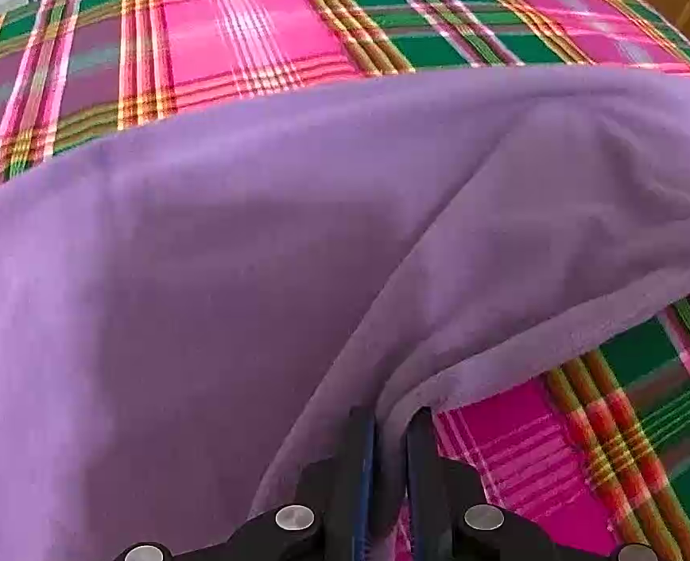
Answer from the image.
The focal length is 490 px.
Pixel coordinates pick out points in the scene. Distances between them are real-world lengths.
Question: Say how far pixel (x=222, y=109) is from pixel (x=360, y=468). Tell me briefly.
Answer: Around 16.0 cm.

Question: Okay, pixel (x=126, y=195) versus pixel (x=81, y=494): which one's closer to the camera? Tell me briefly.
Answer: Pixel (x=81, y=494), by the look of it.

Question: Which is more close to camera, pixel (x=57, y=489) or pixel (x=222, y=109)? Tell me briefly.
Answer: Should be pixel (x=57, y=489).

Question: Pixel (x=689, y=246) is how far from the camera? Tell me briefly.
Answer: 18.0 cm from the camera.

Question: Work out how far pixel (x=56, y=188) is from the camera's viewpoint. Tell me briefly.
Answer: Depth: 17.3 cm.

